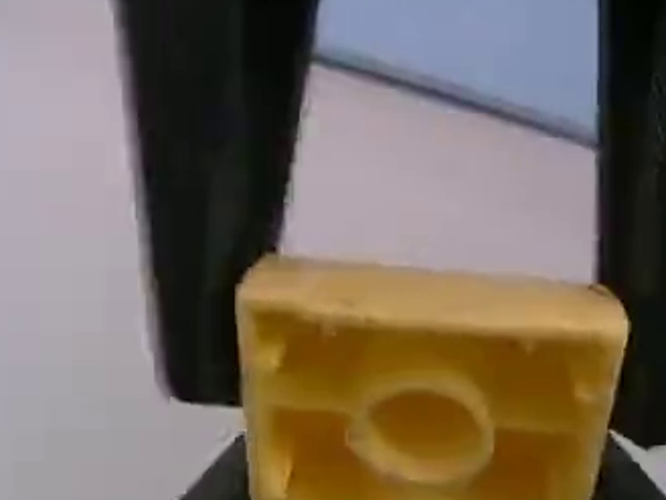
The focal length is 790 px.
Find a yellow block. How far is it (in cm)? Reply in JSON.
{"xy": [430, 383], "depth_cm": 6.6}
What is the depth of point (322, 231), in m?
0.40
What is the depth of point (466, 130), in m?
0.50
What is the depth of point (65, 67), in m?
0.47
